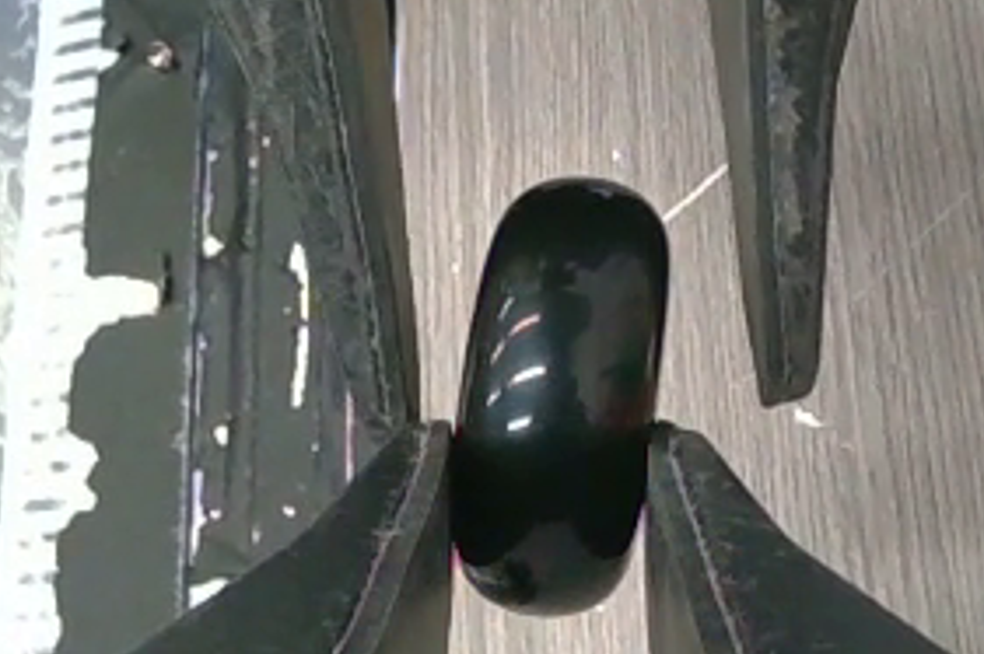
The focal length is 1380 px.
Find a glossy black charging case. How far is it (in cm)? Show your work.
Location: (562, 382)
Opposite edges: (532, 614), (582, 180)
Size in pixels = sqrt((582 - 532)**2 + (614 - 180)**2) = 437 px
Actual size ~ 4.7 cm
Distance from the camera = focal length * actual size / size in pixels = 1380 * 4.7 / 437 = 14.8 cm
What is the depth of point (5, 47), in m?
0.468
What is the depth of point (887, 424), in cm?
34.4
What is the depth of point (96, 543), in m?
0.403
